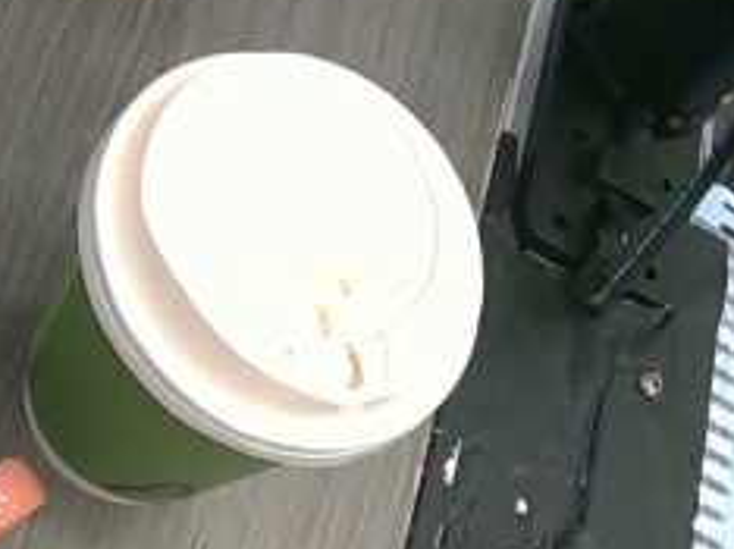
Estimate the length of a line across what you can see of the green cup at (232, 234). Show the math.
True size: about 8.1 cm
Edges: (195, 65), (282, 463)
Size in pixels = sqrt((282 - 195)^2 + (463 - 65)^2) = 407 px
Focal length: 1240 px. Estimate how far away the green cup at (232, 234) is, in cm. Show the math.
Distance from the camera = focal length * true size / size in pixels = 1240 * 8.1 / 407 = 24.7 cm
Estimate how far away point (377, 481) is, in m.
0.378
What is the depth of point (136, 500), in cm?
32.8
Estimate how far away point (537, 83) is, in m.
0.456
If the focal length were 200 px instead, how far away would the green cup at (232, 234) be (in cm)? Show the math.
Distance from the camera = focal length * true size / size in pixels = 200 * 8.1 / 407 = 4.0 cm
